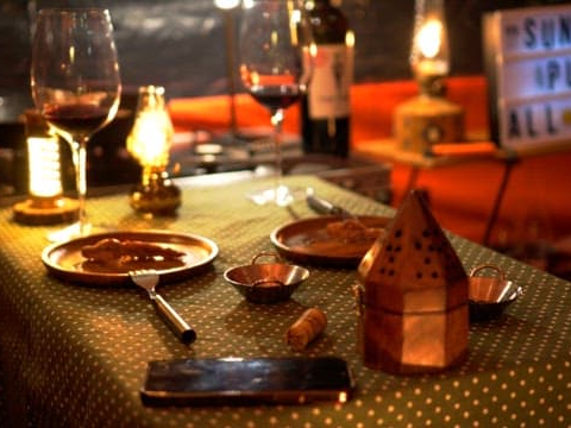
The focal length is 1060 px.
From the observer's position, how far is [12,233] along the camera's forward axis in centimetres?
164

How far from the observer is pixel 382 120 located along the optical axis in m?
5.03

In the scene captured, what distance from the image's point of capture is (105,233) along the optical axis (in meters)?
1.53

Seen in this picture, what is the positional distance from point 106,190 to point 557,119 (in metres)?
1.72

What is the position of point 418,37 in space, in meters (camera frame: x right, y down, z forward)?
(0.48, -0.64, 3.81)

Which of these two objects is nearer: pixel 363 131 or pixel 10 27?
pixel 10 27

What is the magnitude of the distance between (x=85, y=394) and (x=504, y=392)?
427 mm

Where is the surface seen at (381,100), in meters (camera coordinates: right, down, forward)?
(0.46, -0.54, 5.05)

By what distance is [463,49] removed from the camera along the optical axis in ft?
17.0

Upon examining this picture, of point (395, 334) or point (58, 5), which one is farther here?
point (58, 5)

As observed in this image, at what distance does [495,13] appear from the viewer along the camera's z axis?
10.7 feet

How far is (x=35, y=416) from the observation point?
1319 millimetres

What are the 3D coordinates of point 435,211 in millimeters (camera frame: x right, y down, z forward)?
(654, -13, 4588)

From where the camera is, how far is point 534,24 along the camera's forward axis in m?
3.33

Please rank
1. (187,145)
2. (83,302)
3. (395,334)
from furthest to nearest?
1. (187,145)
2. (83,302)
3. (395,334)

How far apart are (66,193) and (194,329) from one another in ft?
3.21

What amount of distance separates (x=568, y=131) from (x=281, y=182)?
176cm

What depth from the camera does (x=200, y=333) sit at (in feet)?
3.75

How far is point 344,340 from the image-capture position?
1.10 m

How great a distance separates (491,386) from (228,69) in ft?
9.18

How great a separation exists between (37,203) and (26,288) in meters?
0.40

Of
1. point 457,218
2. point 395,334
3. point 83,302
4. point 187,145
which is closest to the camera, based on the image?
point 395,334

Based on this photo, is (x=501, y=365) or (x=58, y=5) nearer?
(x=501, y=365)
